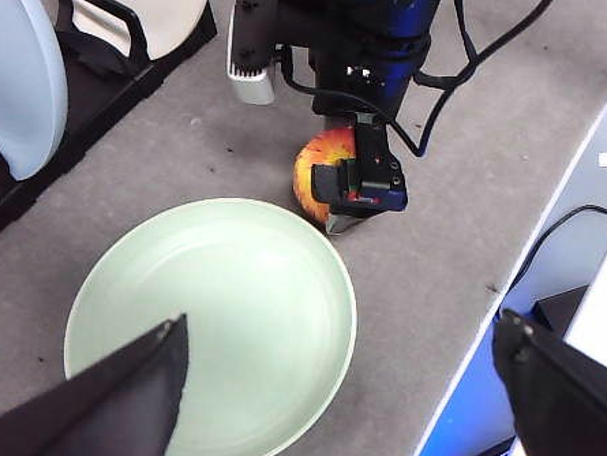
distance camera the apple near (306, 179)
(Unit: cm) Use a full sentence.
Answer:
From the lens, the apple near (306, 179) is about 45.2 centimetres away.
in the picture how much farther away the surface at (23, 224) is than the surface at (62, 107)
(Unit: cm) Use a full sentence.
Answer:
Relative to the camera, the surface at (23, 224) is deeper than the surface at (62, 107) by 7.0 centimetres.
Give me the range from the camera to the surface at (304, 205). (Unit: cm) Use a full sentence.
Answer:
The distance from the camera to the surface at (304, 205) is 46.6 centimetres.
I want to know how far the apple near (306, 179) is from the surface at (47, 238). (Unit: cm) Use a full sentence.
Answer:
Between the apple near (306, 179) and the surface at (47, 238), the distance is 21.7 centimetres.
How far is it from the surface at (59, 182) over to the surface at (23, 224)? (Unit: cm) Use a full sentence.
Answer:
The Euclidean distance from the surface at (59, 182) to the surface at (23, 224) measures 4.5 centimetres.
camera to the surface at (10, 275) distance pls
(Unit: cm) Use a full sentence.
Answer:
Along the camera's viewing axis, the surface at (10, 275) is 49.5 centimetres out.
